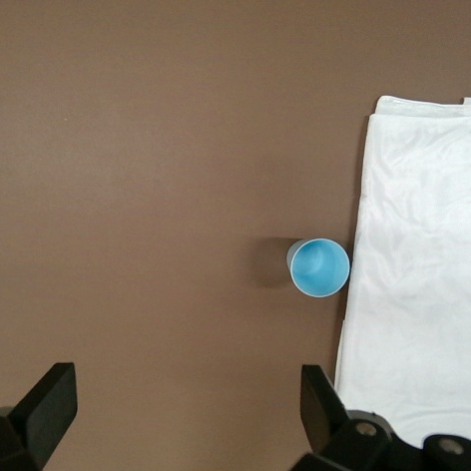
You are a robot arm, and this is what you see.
Q: In the approach direction, what's the distance between the fingertips and the blue cup?
A: approximately 16.1 in
Q: How far left or right of the fingertips is the blue cup?
A: 6.4 in right
